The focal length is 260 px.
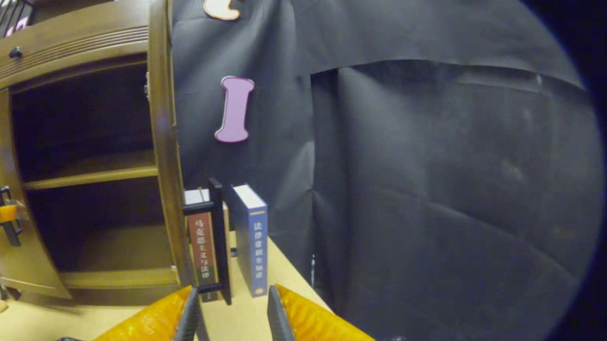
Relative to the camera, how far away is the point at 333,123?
103.1cm

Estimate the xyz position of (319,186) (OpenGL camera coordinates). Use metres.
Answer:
(0.081, -0.087, -1.207)

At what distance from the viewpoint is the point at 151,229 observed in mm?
681

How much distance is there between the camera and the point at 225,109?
103.3 cm

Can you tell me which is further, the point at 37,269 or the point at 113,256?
the point at 113,256

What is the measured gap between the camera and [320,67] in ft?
3.150

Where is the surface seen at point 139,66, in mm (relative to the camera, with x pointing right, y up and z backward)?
(-271, 224, -338)

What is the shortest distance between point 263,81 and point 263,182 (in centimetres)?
56.1

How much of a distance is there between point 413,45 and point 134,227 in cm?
107.8

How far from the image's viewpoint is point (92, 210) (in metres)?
0.611

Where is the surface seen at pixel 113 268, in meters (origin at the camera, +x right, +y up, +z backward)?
(-0.468, -0.283, -0.448)

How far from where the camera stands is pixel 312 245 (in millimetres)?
1377

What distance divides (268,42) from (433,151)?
36.92 inches

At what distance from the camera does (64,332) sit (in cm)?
24.8

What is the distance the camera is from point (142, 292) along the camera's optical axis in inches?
19.46

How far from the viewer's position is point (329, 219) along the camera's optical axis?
3.755 ft

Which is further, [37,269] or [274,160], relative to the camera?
[274,160]

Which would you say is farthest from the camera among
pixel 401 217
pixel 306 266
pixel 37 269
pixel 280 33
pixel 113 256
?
pixel 306 266

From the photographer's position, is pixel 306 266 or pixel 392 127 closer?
pixel 392 127

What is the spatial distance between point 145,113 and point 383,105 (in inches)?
27.47

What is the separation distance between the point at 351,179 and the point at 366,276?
1.319 feet

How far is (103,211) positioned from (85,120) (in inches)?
14.55

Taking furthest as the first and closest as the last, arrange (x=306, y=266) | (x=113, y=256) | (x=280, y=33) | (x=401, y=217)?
1. (x=306, y=266)
2. (x=280, y=33)
3. (x=401, y=217)
4. (x=113, y=256)
